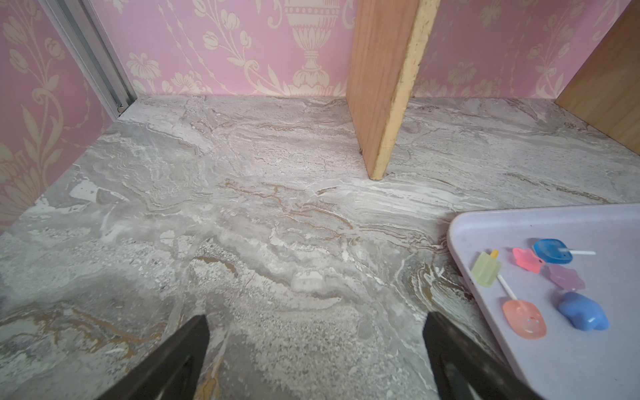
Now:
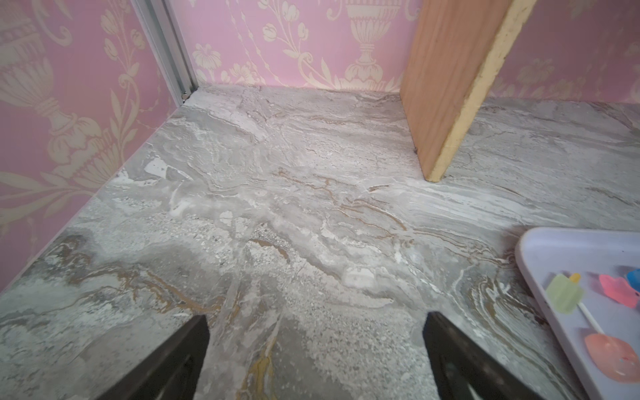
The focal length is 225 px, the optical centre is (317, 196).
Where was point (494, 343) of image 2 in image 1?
hidden
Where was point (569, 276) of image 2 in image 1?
[490, 253]
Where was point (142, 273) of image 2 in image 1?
[66, 312]
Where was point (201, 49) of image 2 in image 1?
[136, 59]
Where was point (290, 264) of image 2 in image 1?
[238, 278]
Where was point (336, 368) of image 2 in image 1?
[285, 376]
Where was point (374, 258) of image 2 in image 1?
[323, 259]
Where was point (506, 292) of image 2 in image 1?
[441, 275]
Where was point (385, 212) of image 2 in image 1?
[333, 213]
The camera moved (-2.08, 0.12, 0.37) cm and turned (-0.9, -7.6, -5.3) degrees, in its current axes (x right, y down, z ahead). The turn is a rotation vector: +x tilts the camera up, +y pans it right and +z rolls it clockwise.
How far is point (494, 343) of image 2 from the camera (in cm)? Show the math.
In image 1: hidden, so can't triangulate
Depth by eye ≈ 14.0 cm
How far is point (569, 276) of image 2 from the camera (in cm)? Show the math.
In image 1: (490, 253)
Lens distortion: small
With the camera's turn undone = (490, 253) rotated by (0.9, 7.6, 5.3) degrees = (535, 275)
Disparity in x = 535 - 569 = -34 px
Pixels from centre = 535 - 317 = 218 px
Depth = (focal length × move right - pixels from centre × move ahead) / disparity = (225 × (-2.08) - 218 × 0.37) / (-34) = (-468 - 80.66) / (-34) = -548.66 / (-34) = 16.1 cm
